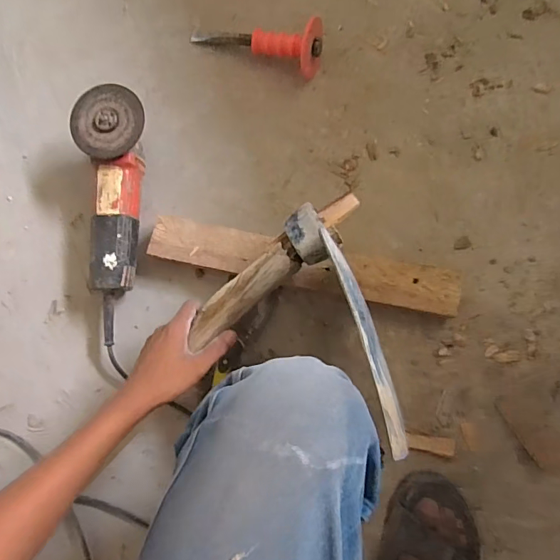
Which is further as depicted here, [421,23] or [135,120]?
[421,23]

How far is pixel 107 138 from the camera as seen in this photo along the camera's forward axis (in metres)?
0.567

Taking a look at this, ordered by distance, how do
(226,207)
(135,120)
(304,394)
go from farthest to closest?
(226,207), (135,120), (304,394)

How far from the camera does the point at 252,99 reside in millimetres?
658

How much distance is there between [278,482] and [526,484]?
17.30 inches

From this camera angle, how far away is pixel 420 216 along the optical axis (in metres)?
0.627

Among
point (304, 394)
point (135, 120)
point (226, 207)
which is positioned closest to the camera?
point (304, 394)

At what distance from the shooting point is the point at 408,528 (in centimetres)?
55.4

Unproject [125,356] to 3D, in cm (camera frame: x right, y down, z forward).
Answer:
(-21.6, 10.5, 60.7)

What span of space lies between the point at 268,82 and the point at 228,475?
1.830 ft

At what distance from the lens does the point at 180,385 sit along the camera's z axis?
1.543 feet

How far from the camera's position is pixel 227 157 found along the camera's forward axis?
2.139 ft

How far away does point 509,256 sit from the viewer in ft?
2.028

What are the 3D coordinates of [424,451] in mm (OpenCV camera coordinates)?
(185, 221, 593)

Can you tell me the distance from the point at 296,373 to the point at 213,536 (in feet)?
0.389

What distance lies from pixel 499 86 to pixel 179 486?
652 mm

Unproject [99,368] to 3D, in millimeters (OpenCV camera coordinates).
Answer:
(-259, 126, 624)

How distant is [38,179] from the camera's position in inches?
25.62

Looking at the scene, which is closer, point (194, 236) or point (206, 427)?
point (206, 427)

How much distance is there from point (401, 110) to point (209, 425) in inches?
20.44

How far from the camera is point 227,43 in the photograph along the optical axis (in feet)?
2.193

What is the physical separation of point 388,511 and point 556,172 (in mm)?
502
